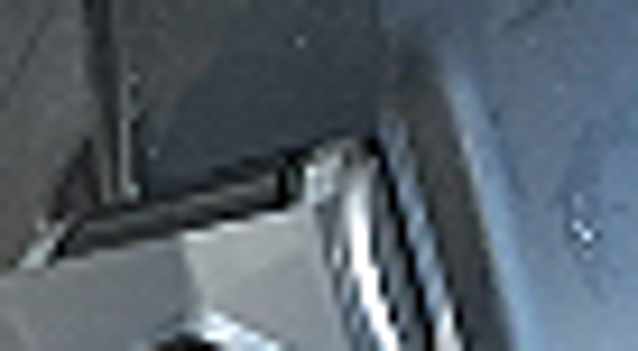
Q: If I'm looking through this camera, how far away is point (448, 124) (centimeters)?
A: 40.8 cm
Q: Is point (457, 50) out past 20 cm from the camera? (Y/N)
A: Y
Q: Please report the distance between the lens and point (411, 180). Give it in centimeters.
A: 41.1 cm
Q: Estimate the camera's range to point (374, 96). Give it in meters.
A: 0.446 m
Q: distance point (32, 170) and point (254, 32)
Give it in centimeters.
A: 16.2 cm
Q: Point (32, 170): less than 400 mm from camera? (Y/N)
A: N
